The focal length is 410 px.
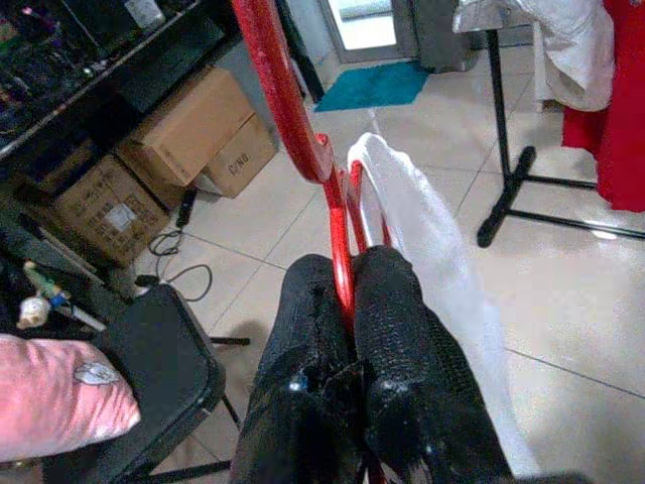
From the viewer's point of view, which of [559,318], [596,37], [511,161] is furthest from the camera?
[511,161]

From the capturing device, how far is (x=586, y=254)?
38.47 inches

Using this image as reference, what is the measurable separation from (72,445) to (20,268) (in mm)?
795

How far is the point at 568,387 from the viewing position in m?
0.826

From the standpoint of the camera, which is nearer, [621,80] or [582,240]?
[621,80]

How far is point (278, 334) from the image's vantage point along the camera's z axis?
0.070 meters

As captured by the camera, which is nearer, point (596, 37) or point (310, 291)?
point (310, 291)

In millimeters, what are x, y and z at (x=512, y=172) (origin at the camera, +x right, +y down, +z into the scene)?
(540, -194, 1209)

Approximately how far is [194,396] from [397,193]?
678mm

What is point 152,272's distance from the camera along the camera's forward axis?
163.5 cm

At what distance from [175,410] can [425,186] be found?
27.41 inches

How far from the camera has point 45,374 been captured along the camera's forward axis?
27.92 inches

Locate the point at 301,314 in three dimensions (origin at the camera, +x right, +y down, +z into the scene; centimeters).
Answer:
(-0.5, 1.3, 7.1)

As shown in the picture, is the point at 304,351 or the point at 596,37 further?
the point at 596,37

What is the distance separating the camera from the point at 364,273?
0.264ft

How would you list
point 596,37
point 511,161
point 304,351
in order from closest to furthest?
point 304,351, point 596,37, point 511,161

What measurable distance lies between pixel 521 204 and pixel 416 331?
1.202 m

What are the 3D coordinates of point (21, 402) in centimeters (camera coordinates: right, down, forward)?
(-49.4, 26.2, 65.7)

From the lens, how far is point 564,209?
1.079m

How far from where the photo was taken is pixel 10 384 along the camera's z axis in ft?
2.181

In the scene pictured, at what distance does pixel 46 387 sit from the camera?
2.273 feet

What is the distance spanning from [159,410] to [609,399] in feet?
2.779

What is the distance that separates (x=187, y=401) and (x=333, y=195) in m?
0.755
